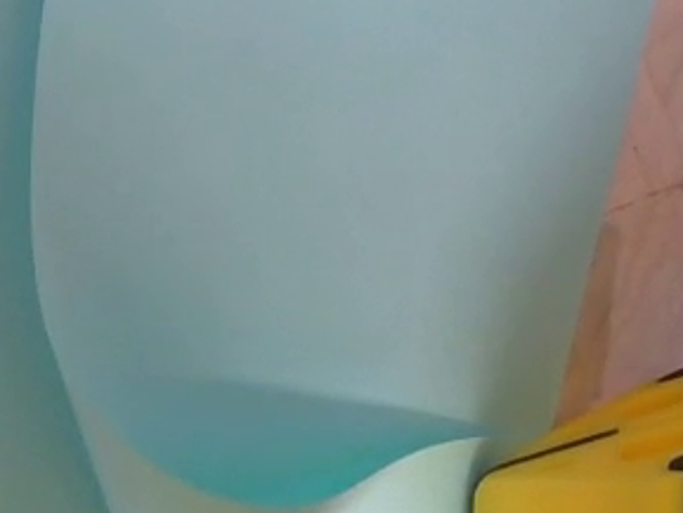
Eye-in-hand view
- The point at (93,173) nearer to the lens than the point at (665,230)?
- Yes
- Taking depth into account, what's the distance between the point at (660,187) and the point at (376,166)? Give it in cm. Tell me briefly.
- About 6.4 centimetres apart.
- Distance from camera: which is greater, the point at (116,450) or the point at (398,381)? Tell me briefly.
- The point at (398,381) is farther.
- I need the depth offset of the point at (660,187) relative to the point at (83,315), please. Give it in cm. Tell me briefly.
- About 6.2 centimetres.
